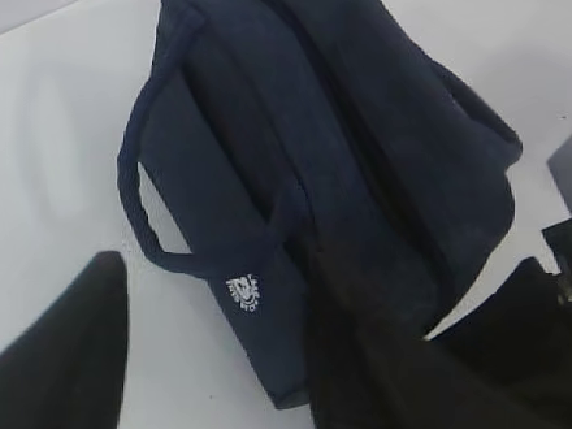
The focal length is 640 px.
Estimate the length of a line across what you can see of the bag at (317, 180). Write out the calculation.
Actual size: about 22.3 cm
Endpoints: (162, 1), (438, 319)
Size in pixels = sqrt((438 - 162)^2 + (319 - 1)^2) = 421 px
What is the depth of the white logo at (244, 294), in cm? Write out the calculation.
Actual size: about 2.0 cm
Endpoints: (240, 277), (249, 311)
Size in pixels = sqrt((249 - 240)^2 + (311 - 277)^2) = 35 px
Depth = focal length * actual size / size in pixels = 640 * 2.0 / 35 = 36.6 cm
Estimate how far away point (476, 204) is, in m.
0.300
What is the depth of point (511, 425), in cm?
6.7
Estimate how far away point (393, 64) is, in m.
0.333
